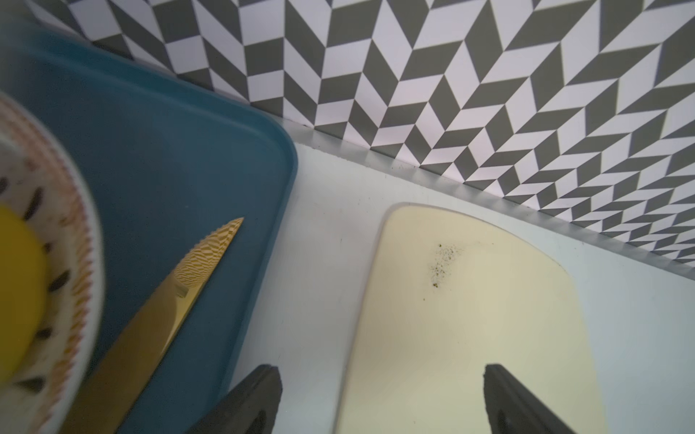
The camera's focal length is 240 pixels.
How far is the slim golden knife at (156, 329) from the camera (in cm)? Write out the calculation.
Physical size ≈ 2.2 cm
Endpoints: (135, 316), (172, 340)
Size in the image = √((172 - 135)² + (340 - 316)²) = 44 px
Distance = focal length · physical size / size in the image = 240 · 2.2 / 44 = 12.0 cm
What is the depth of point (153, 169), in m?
0.158
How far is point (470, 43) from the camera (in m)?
0.161
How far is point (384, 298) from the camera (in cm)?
17.5
